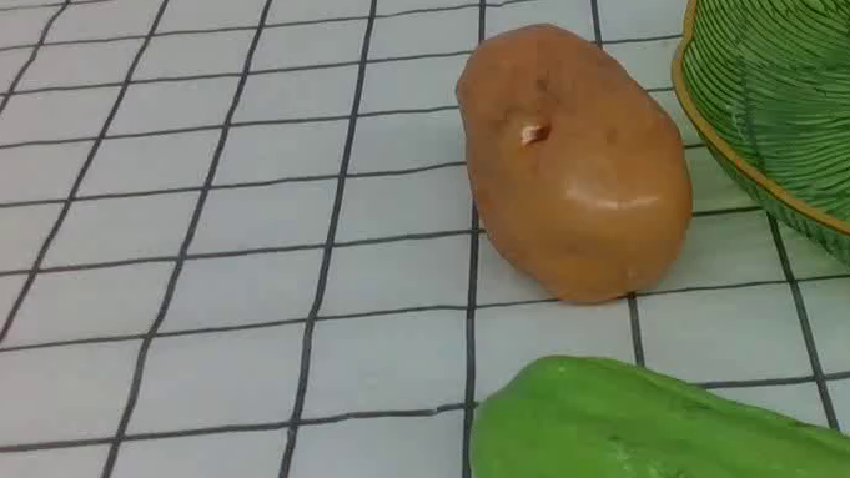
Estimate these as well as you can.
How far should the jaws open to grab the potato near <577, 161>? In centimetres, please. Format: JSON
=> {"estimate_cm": 6.2}
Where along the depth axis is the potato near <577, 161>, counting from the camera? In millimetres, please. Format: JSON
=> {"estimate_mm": 297}
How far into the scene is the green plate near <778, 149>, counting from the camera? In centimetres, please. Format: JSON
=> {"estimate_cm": 38.3}
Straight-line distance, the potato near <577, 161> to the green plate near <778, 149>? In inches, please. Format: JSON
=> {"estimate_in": 4.4}
